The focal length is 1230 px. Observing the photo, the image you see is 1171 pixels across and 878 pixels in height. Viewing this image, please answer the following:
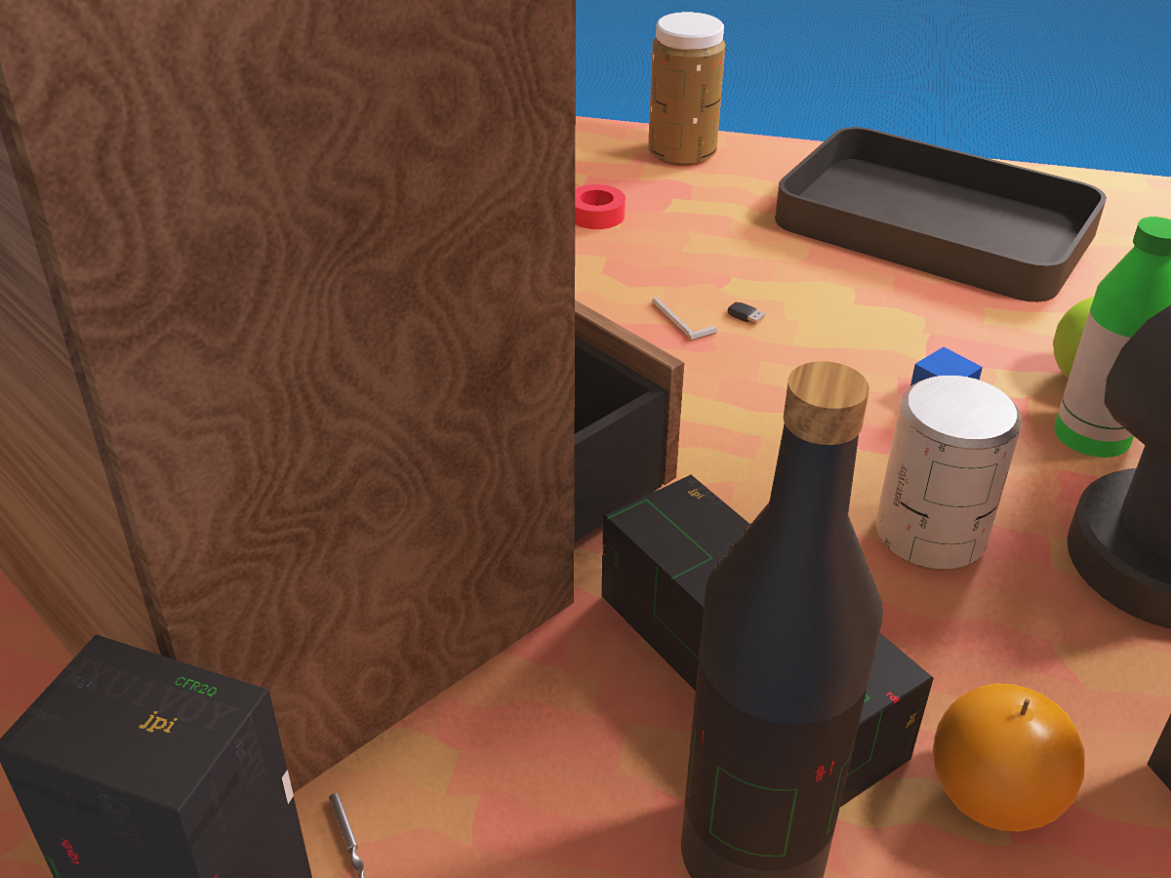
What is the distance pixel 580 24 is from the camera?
12.304 ft

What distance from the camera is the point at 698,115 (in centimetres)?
123.3

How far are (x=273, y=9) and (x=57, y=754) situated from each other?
0.30m

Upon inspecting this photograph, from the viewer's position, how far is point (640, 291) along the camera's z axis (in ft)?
3.54

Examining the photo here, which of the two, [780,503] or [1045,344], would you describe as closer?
[780,503]

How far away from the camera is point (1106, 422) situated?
0.89 m

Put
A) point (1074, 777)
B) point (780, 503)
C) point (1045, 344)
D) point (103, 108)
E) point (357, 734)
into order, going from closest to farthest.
point (103, 108) < point (780, 503) < point (1074, 777) < point (357, 734) < point (1045, 344)

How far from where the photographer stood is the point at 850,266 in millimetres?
1116

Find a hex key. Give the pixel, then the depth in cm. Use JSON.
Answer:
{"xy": [681, 325], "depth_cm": 102.8}

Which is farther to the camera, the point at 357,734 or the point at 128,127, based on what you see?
the point at 357,734

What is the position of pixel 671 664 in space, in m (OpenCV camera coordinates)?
(0.052, 0.136, 0.742)

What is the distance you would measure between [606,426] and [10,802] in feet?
1.30

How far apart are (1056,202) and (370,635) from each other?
0.85 m

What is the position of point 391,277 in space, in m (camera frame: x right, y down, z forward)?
(-0.086, -0.072, 0.548)

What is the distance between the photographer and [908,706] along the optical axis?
0.65 metres

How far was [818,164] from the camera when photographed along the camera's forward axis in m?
1.23

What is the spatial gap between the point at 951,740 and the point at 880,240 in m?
0.59

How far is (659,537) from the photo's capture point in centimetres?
73.1
